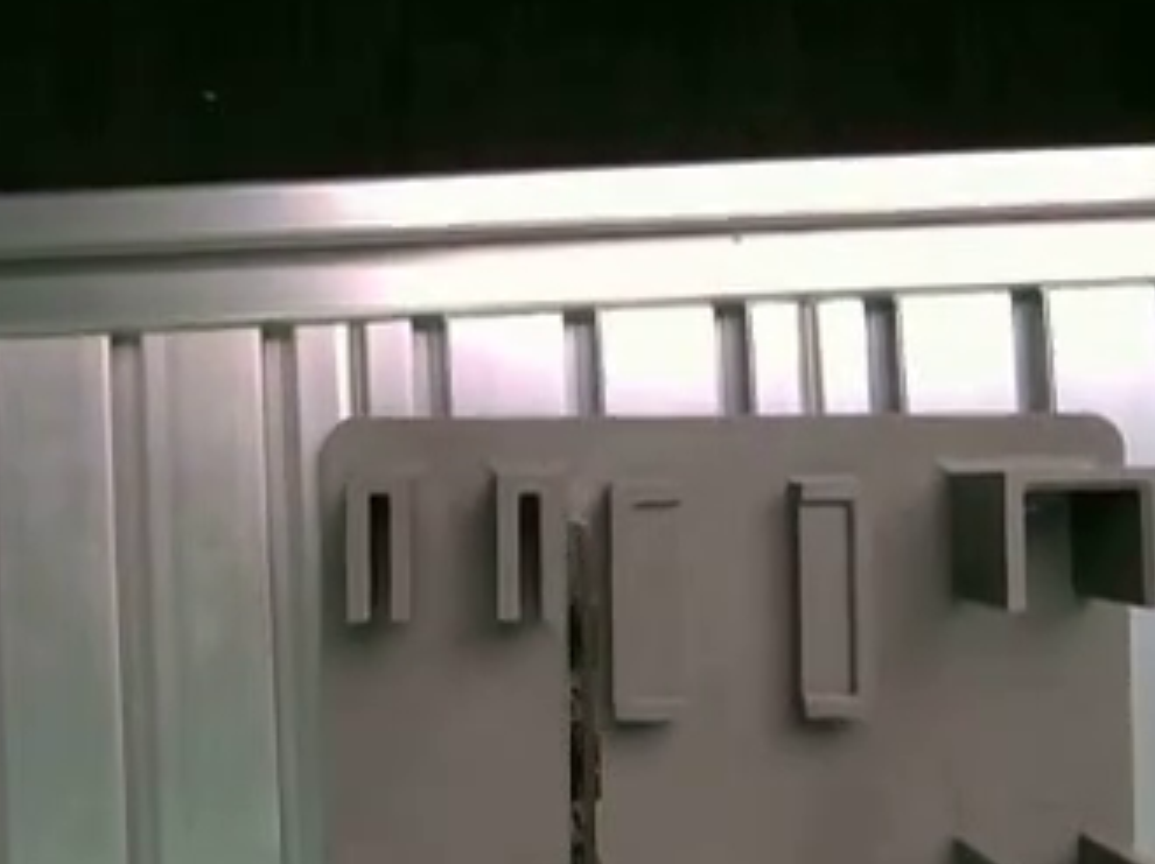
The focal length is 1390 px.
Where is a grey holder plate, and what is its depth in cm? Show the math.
Position in the image: (866, 613)
Endpoints: (330, 780), (1128, 780)
Size in the image = 1128 - 330 = 798 px
True size ≈ 20.3 cm
Depth = focal length * true size / size in the image = 1390 * 20.3 / 798 = 35.4 cm
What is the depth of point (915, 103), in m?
1.16
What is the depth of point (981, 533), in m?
0.33
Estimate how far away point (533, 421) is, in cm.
35.6
